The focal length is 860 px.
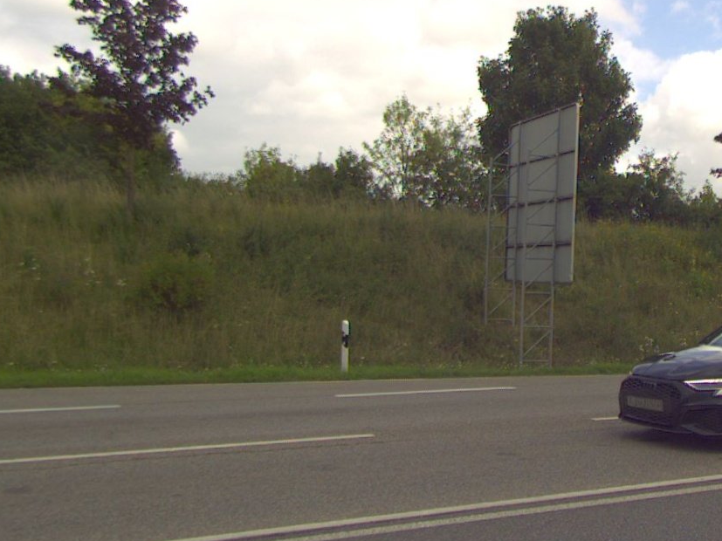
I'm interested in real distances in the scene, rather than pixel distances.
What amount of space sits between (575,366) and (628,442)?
9.04 metres

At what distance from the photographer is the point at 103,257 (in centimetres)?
2137

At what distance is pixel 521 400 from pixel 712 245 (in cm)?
1763

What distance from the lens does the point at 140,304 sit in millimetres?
19904

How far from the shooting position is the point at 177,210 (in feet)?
79.8

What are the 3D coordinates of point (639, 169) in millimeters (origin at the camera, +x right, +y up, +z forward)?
(10382, 3657, 30999)

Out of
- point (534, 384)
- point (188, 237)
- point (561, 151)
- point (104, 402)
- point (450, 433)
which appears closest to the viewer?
point (450, 433)

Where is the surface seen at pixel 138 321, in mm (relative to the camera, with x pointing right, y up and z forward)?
(-4607, -1054, 19652)

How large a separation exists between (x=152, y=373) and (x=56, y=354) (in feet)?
12.0

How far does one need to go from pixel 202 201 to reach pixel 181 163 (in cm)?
768

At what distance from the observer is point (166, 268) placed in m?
20.0

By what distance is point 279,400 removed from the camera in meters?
11.7

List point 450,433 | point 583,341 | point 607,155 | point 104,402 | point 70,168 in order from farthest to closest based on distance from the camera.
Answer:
point 607,155, point 70,168, point 583,341, point 104,402, point 450,433

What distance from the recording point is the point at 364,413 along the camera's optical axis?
10394 mm

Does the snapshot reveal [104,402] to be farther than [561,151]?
No

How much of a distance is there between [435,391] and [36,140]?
22591 millimetres

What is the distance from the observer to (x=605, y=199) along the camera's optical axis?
31249 mm

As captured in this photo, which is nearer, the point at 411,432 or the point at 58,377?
the point at 411,432

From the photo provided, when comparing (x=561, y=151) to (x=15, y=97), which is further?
(x=15, y=97)

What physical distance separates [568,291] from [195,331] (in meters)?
9.73

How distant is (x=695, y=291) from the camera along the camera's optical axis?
76.7 feet

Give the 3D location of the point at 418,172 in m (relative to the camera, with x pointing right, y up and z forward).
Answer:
(2.13, 3.39, 31.18)

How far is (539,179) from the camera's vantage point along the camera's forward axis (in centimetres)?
2010
